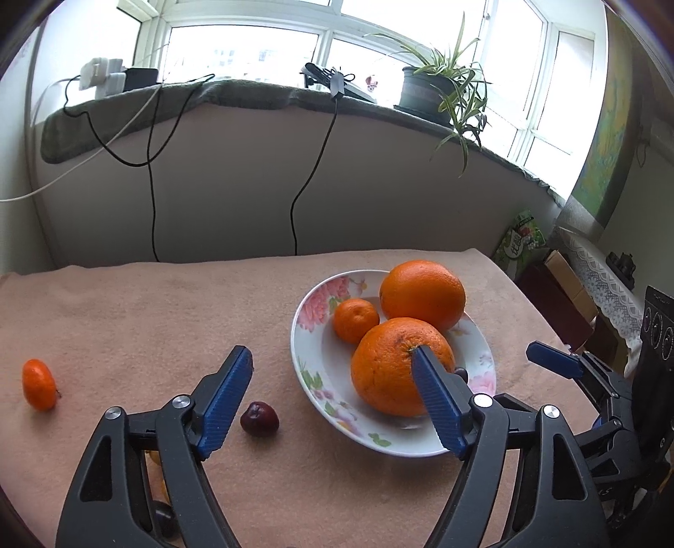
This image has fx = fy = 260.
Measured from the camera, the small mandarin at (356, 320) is 20 centimetres away.
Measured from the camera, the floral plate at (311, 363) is 17 centimetres away.
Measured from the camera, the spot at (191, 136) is 28 centimetres away.
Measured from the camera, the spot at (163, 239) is 35 centimetres away.
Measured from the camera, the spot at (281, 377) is 18 centimetres away.
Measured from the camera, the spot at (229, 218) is 38 centimetres away.
